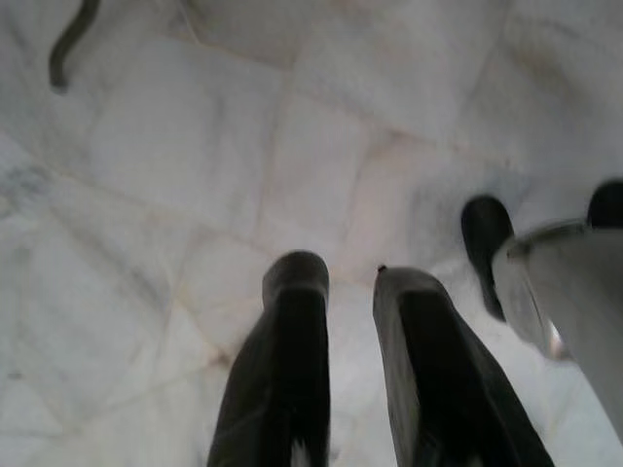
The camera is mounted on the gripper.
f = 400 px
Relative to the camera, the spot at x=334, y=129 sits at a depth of 67.0 cm.
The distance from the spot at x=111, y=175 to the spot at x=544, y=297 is 75.9 cm.
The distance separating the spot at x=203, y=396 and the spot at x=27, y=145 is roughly 61.4 cm.
